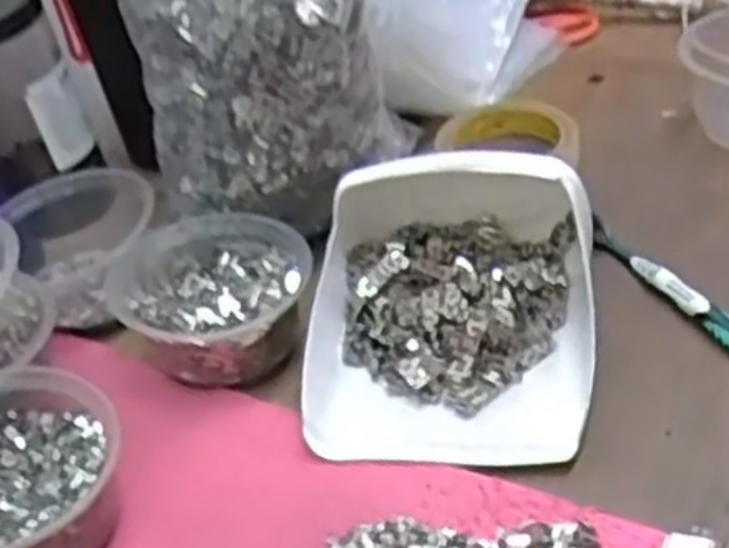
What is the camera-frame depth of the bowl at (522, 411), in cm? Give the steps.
Edge pixels: (462, 150), (460, 466)
Real span parallel to the image plane ≈ 17.2 cm
Span in pixels = √((462 − 460)² + (466 − 150)²) = 316 px
Focal length ≈ 1030 px
Depth = focal length × real span / span in pixels = 1030 × 17.2 / 316 = 56.1 cm
